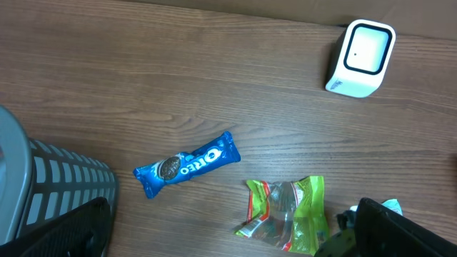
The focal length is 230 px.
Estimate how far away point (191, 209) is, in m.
0.439
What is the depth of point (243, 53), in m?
0.501
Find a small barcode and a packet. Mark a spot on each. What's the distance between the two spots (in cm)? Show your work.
Small barcode: pixel (248, 229), depth ~ 39.6 cm
Packet: pixel (286, 223), depth ~ 38.7 cm
Difference across the image ~ 6.5 cm
Depth difference = 39.6 - 38.7 = 0.9 cm
Straight-line distance = sqrt(difference across the image**2 + depth difference**2) = sqrt(6.5**2 + 0.9**2) = 6.6 cm
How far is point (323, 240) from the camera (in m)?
0.410
